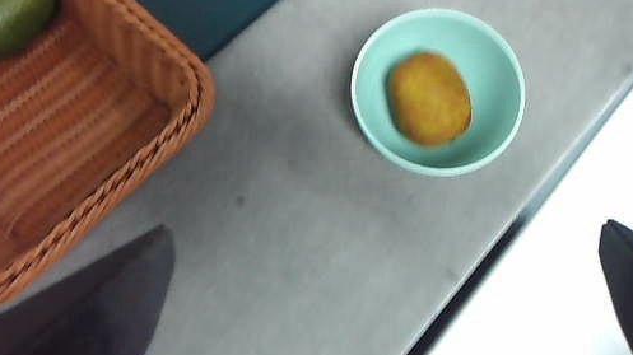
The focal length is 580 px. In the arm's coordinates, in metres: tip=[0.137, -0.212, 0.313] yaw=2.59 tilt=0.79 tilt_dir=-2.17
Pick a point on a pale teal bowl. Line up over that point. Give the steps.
Pale teal bowl: pixel (483, 55)
Where the gripper would land: (371, 324)
Gap right in the picture ≈ 0.080 m
Gap up in the picture ≈ 0.184 m
Picture right, in the arm's axes = (cos(yaw), sin(yaw)) = (cos(2.59), sin(2.59)) = (-0.852, 0.524)
Picture up, in the arm's axes = (-sin(yaw), cos(yaw)) = (-0.524, -0.852)
Move = gap right × picture right + gap up × picture up = 0.080 × (-0.852, 0.524) + 0.184 × (-0.524, -0.852) = (-0.165, -0.115) m
Goal = tip + move = (0.137, -0.212) + (-0.165, -0.115) = (-0.028, -0.327) m
Distance to move = √((-0.165)² + (-0.115)²) = 0.201 m
Lined up already (within 0.02 m)? 0.201 ≥ 0.02, so no
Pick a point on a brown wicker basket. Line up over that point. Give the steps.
Brown wicker basket: pixel (80, 115)
Where the gripper would land: (371, 324)
Gap right in the picture ≈ -0.211 m
Gap up in the picture ≈ 0.141 m
Picture right, in the arm's axes = (cos(yaw), sin(yaw)) = (cos(2.59), sin(2.59)) = (-0.852, 0.524)
Picture up, in the arm's axes = (-sin(yaw), cos(yaw)) = (-0.524, -0.852)
Move = gap right × picture right + gap up × picture up = -0.211 × (-0.852, 0.524) + 0.141 × (-0.524, -0.852) = (0.106, -0.231) m
Goal = tip + move = (0.137, -0.212) + (0.106, -0.231) = (0.243, -0.443) m
Distance to move = √(0.106² + (-0.231)²) = 0.254 m
Lined up already (within 0.02 m)? 0.254 ≥ 0.02, so no
